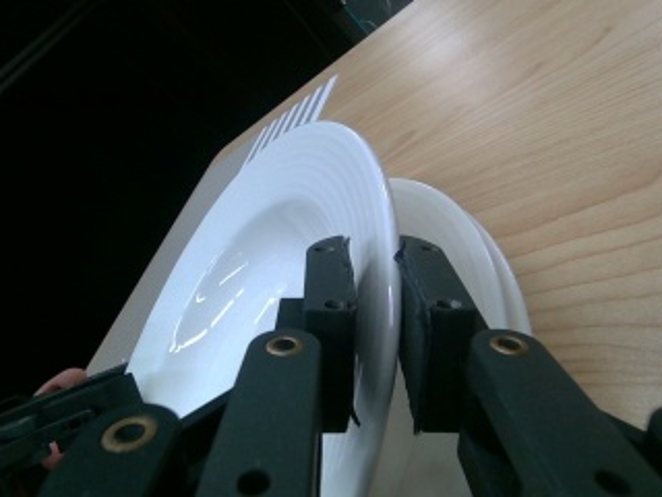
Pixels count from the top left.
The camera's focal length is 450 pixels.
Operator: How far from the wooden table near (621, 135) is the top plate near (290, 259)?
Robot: About 5.6 inches.
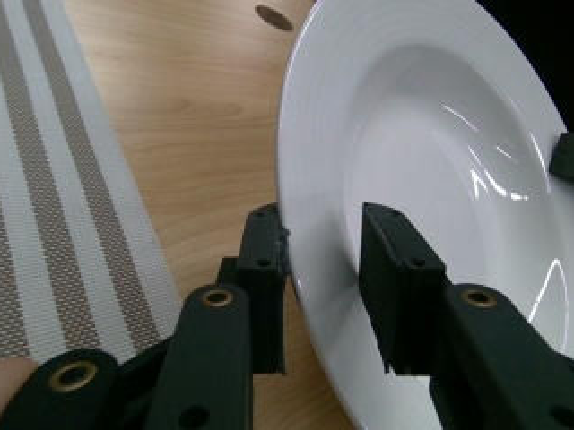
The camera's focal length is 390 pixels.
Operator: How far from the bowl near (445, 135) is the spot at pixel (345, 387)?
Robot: About 5.7 inches.
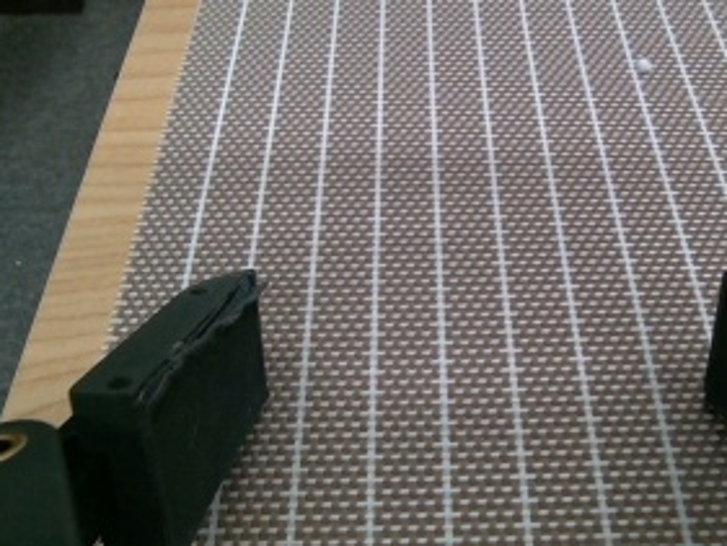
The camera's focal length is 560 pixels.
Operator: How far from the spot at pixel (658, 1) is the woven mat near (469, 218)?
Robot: About 3.5 inches.
